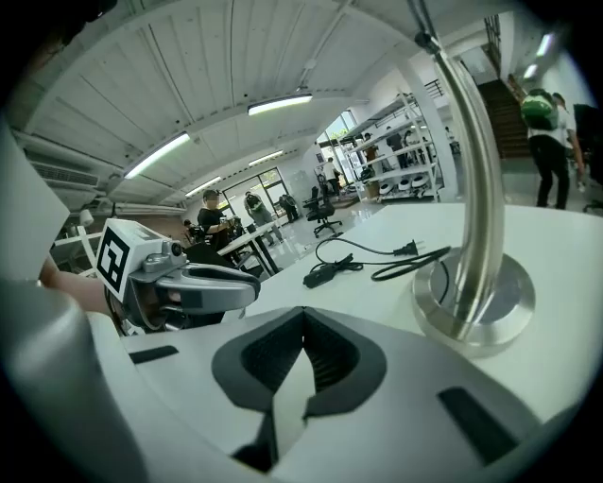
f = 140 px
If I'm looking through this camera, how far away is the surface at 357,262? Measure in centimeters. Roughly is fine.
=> Roughly 27 centimetres.
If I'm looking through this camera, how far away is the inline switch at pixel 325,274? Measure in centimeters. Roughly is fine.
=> Roughly 27 centimetres.
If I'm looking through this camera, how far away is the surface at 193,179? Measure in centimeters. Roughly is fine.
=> Roughly 323 centimetres.
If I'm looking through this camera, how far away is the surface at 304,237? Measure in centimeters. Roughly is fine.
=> Roughly 308 centimetres.
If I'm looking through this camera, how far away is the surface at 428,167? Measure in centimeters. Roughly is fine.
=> Roughly 172 centimetres.
